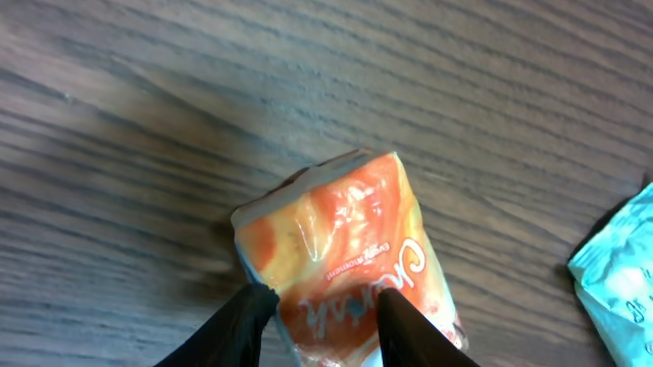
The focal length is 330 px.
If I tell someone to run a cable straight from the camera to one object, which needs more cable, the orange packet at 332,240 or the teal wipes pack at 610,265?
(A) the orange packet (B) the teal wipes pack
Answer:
(B)
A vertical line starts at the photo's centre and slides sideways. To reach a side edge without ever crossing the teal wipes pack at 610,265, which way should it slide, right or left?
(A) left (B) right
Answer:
(A)
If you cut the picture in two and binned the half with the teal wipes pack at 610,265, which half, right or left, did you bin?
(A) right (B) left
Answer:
(A)
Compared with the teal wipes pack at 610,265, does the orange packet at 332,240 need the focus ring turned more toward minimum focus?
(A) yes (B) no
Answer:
(A)
